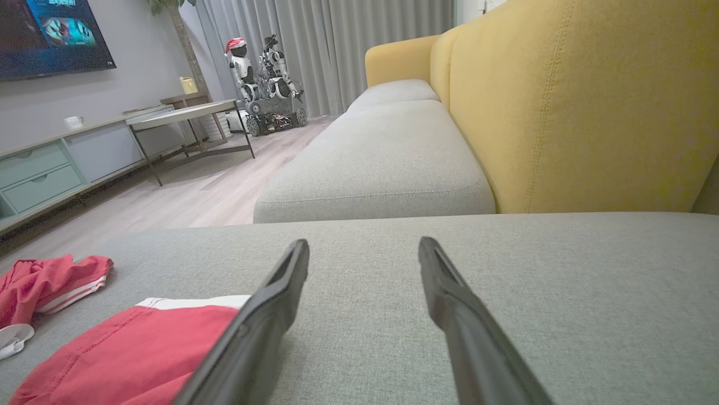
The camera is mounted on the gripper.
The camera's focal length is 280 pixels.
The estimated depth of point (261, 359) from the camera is 0.2 feet.
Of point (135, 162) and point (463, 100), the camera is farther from point (135, 162).
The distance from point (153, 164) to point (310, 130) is 5.2 feet.
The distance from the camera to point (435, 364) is 0.7 feet.
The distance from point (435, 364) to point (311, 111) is 13.0 feet.
